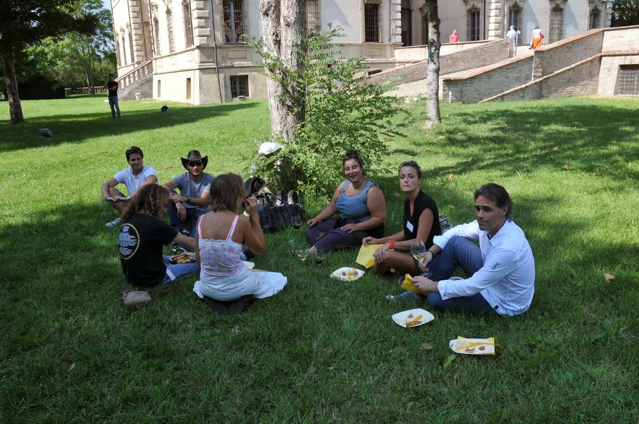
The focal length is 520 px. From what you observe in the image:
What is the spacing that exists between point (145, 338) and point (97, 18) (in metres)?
21.4

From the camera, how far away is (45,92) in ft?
174

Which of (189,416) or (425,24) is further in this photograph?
(425,24)

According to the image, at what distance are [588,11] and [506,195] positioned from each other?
128 feet

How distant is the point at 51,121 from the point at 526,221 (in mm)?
23106

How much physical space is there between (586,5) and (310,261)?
3832 centimetres

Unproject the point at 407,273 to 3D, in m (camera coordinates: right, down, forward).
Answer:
(0.86, 0.60, 5.13)

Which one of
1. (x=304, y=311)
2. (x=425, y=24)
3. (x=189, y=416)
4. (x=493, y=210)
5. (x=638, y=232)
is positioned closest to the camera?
(x=189, y=416)

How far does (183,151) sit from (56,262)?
733cm

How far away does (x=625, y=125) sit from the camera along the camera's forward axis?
13319mm

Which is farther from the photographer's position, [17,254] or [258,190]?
[258,190]

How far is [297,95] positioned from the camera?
8039mm

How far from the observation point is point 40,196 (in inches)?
365

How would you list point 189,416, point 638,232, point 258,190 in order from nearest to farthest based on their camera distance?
point 189,416, point 638,232, point 258,190

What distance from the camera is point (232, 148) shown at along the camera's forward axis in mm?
12999

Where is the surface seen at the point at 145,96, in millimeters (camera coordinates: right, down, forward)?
(-12174, -8129, 36716)

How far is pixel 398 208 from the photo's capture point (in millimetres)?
7517

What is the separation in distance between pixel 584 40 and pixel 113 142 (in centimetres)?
1950

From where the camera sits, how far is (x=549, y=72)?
22158 millimetres

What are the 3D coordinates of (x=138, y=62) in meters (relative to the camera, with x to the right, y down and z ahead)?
(-13.60, -11.20, 39.36)

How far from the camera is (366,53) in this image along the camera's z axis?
30.4m

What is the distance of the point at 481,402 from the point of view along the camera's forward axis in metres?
3.29

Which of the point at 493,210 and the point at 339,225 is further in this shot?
the point at 339,225
